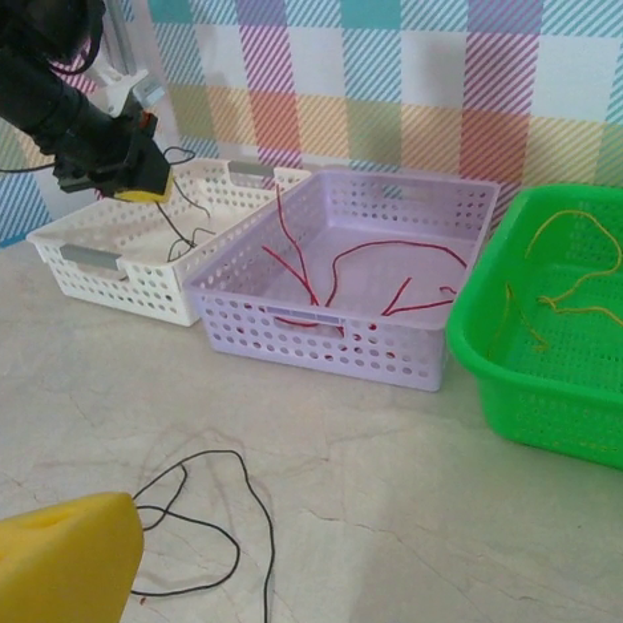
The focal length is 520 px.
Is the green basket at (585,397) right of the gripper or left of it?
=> Right
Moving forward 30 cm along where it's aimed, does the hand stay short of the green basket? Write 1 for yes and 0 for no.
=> 0
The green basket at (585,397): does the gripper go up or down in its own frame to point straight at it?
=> Down
